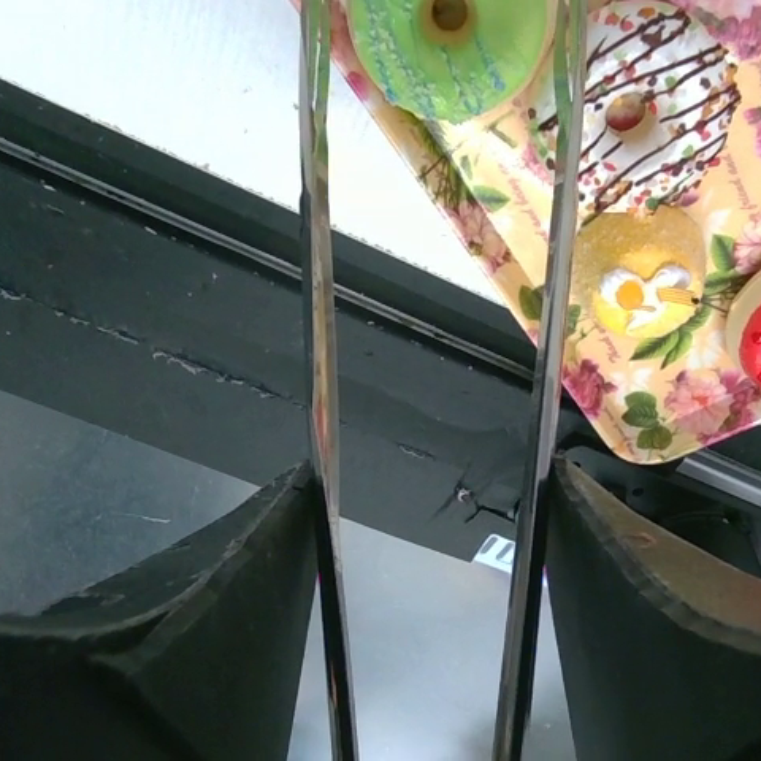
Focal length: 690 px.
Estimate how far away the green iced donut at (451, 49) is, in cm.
22.5
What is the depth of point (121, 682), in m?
0.05
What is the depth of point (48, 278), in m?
0.32
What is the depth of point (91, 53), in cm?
25.7
